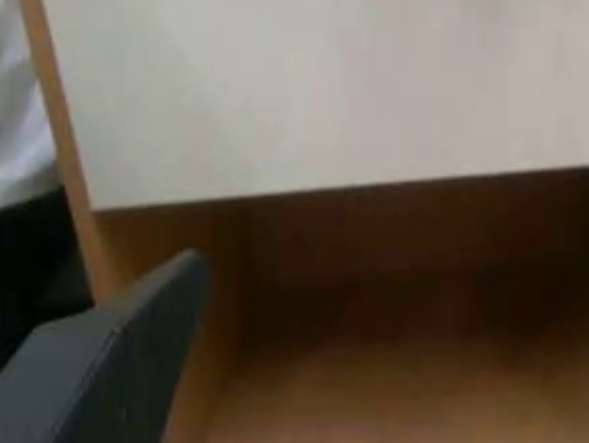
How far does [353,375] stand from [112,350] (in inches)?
22.94

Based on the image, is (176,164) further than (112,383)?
Yes

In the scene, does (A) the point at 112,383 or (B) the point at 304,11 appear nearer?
(A) the point at 112,383

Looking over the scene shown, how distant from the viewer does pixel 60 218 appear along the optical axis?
1.843 feet

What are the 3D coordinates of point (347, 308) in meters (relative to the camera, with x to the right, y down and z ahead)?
(0.062, 0.073, 0.753)

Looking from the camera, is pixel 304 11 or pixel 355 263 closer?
pixel 304 11

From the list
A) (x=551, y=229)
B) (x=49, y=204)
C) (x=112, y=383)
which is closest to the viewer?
(x=112, y=383)

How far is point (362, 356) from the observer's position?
0.683 meters

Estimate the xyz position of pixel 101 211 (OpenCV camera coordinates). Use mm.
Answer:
(-119, -4, 455)

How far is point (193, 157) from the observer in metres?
0.426

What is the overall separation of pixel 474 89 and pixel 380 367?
0.336m

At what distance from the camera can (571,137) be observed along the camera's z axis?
37.3 cm

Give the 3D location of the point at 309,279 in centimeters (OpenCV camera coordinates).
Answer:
(2.1, 5.3, 81.4)

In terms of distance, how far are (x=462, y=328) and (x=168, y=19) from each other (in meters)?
0.415

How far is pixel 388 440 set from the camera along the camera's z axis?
59.7 cm

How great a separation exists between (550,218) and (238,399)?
0.376 m

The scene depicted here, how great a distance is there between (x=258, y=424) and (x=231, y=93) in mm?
310

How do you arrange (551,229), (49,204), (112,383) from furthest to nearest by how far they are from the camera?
1. (551,229)
2. (49,204)
3. (112,383)

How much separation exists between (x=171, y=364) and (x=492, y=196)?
0.669m

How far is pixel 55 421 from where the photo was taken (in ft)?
0.288

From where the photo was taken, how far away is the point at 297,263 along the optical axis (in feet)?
2.689

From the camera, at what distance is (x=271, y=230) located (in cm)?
80.9

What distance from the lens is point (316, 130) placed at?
403mm
